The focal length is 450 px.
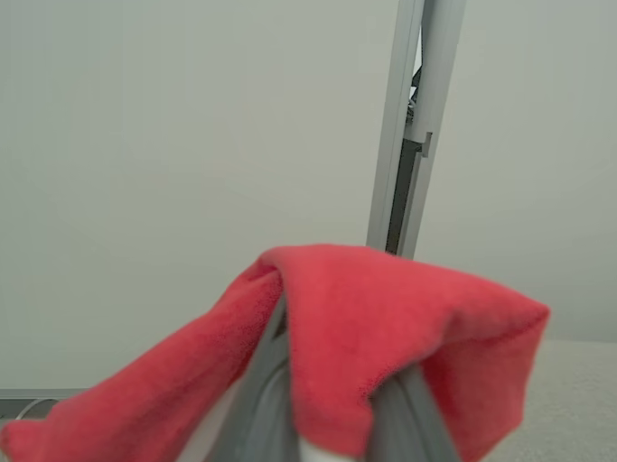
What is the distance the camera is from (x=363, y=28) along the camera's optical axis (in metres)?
0.52

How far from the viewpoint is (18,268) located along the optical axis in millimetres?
601

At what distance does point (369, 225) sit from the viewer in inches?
24.28

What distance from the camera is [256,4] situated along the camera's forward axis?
0.50 m

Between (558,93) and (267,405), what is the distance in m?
0.63

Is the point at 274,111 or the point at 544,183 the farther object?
the point at 544,183

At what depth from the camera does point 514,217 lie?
24.91 inches

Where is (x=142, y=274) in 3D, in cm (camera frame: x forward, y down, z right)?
(61.9, 6.0, -22.7)

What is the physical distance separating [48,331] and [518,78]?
0.73m

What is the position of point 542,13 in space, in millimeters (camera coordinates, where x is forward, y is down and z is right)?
(524, -265, 284)

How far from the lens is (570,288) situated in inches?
27.20

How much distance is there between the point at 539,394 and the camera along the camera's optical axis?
326 millimetres

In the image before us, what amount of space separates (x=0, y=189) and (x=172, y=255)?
216mm

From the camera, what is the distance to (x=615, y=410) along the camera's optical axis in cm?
30.7

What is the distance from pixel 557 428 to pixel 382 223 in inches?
14.46

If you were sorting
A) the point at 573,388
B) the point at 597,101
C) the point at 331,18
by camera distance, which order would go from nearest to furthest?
the point at 573,388 → the point at 331,18 → the point at 597,101

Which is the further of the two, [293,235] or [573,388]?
[293,235]

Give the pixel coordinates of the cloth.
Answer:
(350, 327)
